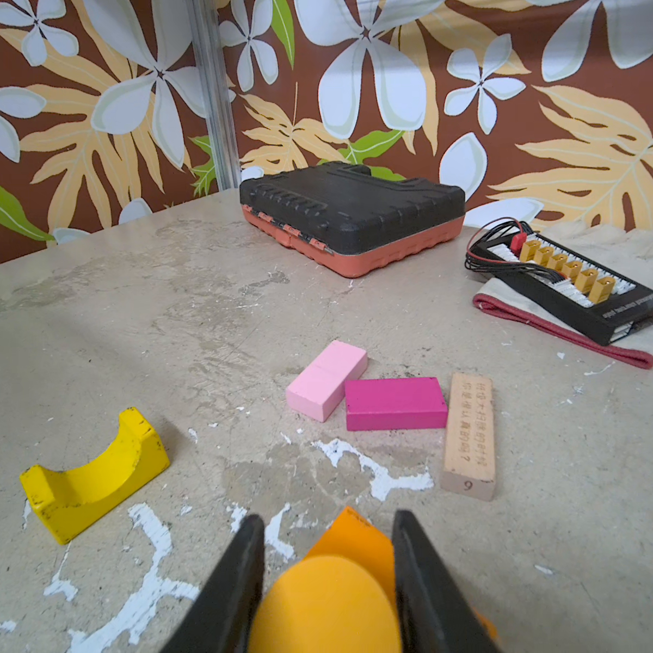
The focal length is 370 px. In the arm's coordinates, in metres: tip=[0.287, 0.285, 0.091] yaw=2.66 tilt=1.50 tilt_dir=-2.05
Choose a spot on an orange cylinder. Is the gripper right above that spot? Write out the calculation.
Orange cylinder: pixel (324, 605)
Spot straight below the gripper: below the image
Offset right in the image ~ 0.001 m
Offset up in the image ~ -0.020 m (as if seen from straight overhead; perspective puts the point's pixel above the landing spot)
Image right, in the arm's axes = (cos(yaw), sin(yaw)) = (cos(2.66), sin(2.66)) = (-0.886, 0.463)
Image up, in the arm's axes = (-sin(yaw), cos(yaw)) = (-0.463, -0.886)
Move = offset right * image right + offset up * image up = 0.001 * (-0.886, 0.463) + (-0.020) * (-0.463, -0.886) = (0.008, 0.018) m
Goal = tip + move = (0.287, 0.285) + (0.008, 0.018) = (0.295, 0.303) m
Length of the move = sqrt(0.008**2 + 0.018**2) = 0.01970 m
Lined up (within 0.02 m)? 0.01970 < 0.02, so yes
